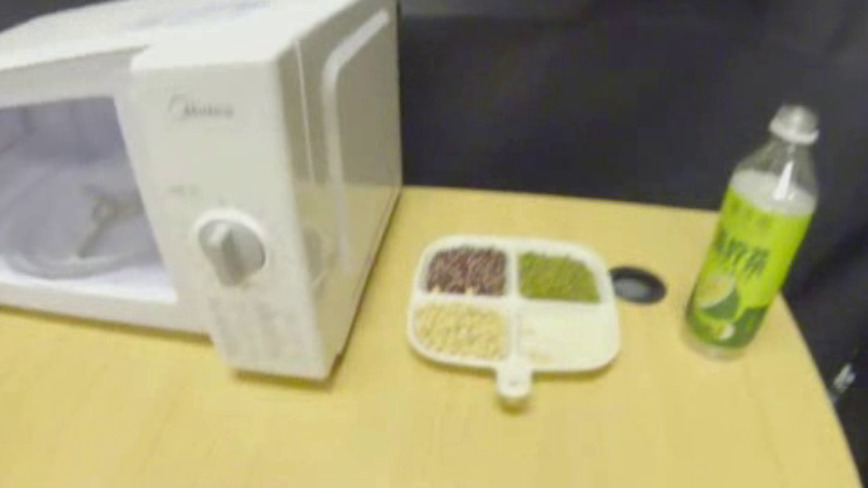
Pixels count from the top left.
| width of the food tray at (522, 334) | 6.5 inches |
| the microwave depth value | 12.0 inches |
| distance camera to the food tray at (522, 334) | 16.7 inches |
